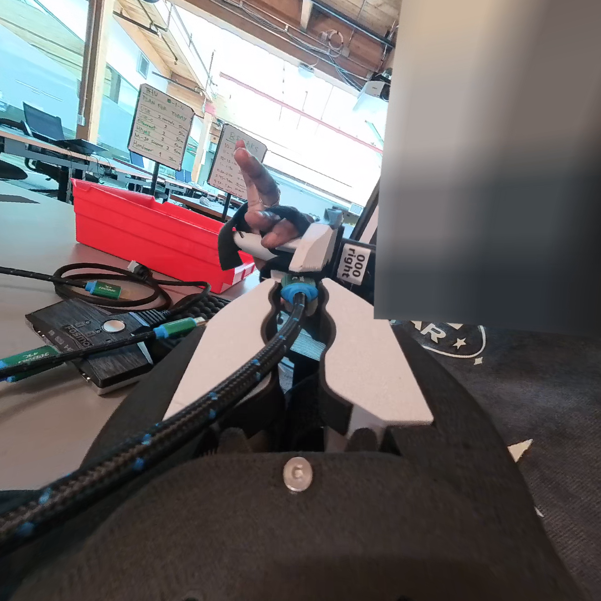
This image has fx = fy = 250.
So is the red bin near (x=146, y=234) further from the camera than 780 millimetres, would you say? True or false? False.
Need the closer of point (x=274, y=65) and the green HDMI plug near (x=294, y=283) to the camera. The green HDMI plug near (x=294, y=283).
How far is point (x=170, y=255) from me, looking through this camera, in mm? Roughly 425 millimetres.
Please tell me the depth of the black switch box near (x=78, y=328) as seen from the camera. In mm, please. Roughly 195 millimetres.
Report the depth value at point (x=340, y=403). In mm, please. Roughly 68 millimetres.
